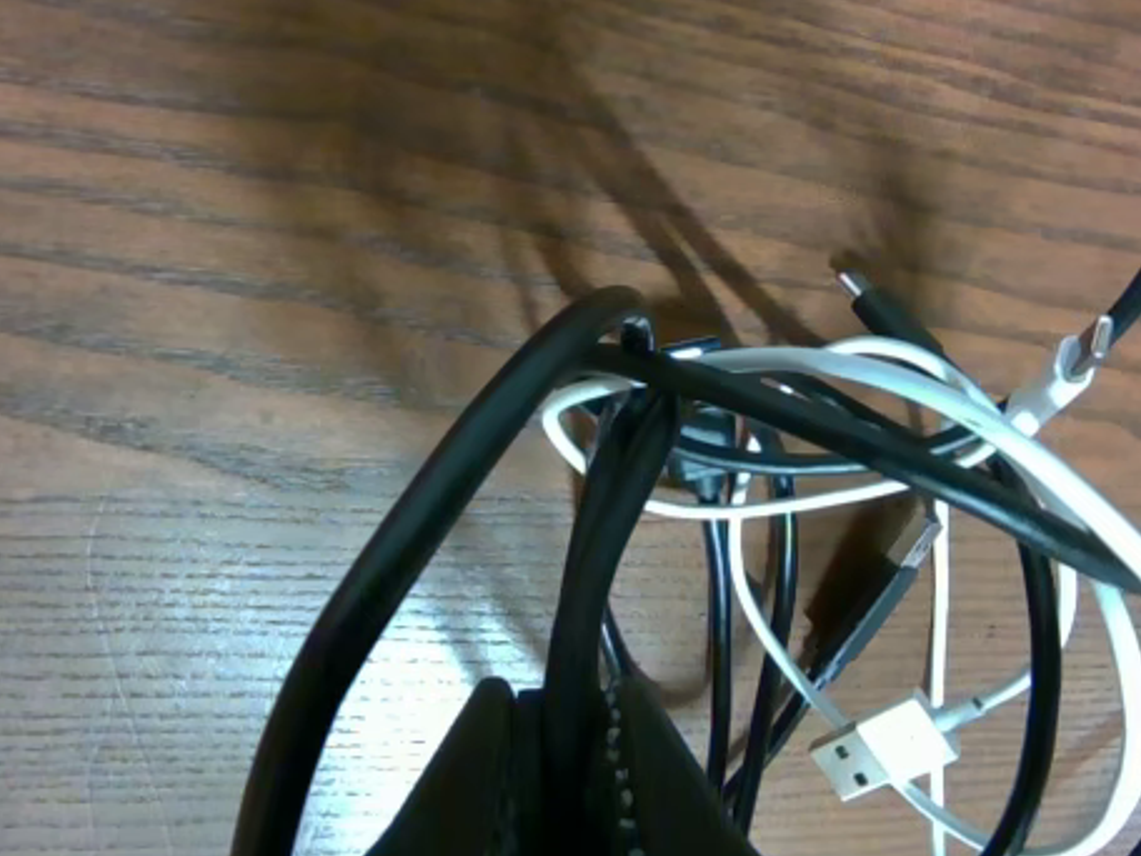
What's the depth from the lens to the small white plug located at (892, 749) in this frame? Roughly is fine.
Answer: 17 centimeters
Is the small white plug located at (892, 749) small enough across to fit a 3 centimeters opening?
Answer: yep
